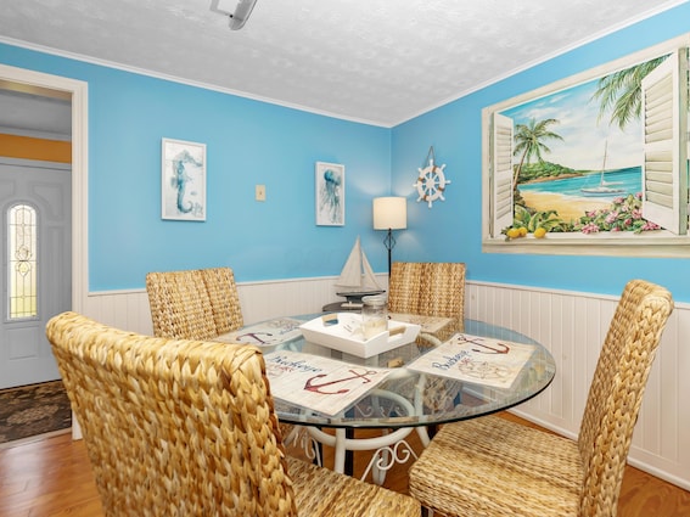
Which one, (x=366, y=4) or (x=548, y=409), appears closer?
(x=366, y=4)

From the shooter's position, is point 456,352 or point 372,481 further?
point 372,481

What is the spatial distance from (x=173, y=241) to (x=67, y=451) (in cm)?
139

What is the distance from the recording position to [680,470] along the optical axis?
1797 millimetres

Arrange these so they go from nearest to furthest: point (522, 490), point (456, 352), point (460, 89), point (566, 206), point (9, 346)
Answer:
point (522, 490), point (456, 352), point (566, 206), point (460, 89), point (9, 346)

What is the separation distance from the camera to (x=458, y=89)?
289 cm

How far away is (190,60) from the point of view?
249 centimetres

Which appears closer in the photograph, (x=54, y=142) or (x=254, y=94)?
(x=254, y=94)

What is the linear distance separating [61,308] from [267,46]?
3.03 m

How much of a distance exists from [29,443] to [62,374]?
2.47 m

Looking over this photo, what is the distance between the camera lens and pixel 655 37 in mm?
1882

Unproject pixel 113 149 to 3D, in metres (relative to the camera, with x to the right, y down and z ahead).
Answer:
(-1.50, -0.71, 2.56)

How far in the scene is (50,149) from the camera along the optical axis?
3661 millimetres

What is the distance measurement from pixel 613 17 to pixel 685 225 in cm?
114

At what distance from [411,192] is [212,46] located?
1.97 m

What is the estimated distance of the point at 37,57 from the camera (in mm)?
2362

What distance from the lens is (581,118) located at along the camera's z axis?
2.20 metres

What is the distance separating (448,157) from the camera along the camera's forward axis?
3.10m

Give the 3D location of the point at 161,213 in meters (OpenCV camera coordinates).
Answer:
(-1.27, -0.31, 2.72)

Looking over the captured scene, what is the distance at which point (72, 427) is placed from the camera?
249cm

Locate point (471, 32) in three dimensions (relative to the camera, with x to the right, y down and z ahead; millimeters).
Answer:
(706, -1259, 2110)

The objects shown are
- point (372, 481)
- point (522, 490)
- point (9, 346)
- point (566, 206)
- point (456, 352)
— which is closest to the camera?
point (522, 490)

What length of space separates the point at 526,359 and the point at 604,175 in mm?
1383
